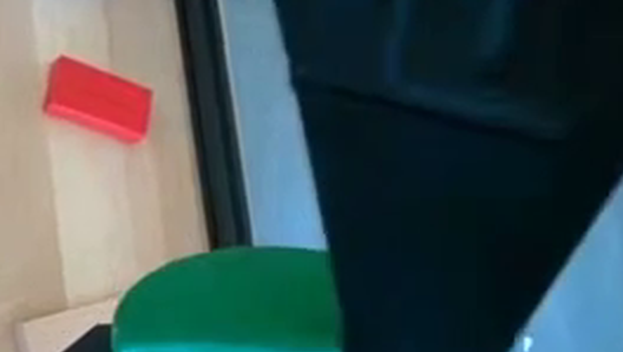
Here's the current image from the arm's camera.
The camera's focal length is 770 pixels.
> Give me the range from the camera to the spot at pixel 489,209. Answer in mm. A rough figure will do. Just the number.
67
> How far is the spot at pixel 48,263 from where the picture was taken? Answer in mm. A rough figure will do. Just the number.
400
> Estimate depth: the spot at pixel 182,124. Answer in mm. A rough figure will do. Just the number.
479
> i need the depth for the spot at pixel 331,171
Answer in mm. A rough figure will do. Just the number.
69
